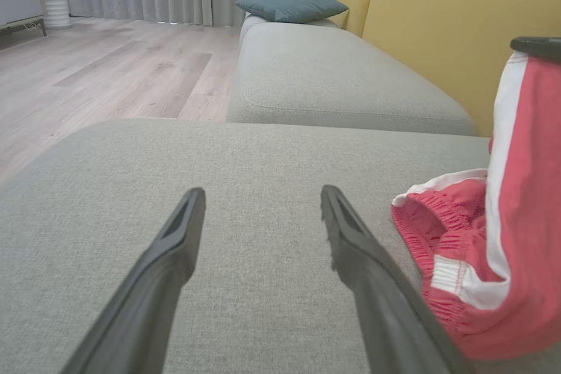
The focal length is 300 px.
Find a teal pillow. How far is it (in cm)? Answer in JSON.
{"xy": [297, 5], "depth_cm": 153.5}
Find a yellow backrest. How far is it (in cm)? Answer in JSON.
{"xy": [455, 5], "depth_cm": 80.2}
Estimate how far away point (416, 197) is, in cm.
24.1
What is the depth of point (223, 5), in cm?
333.1
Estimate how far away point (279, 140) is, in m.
0.40
